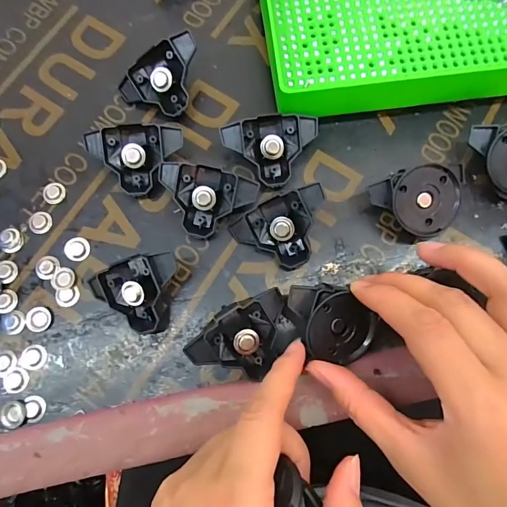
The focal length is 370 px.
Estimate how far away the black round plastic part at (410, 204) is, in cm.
23.3
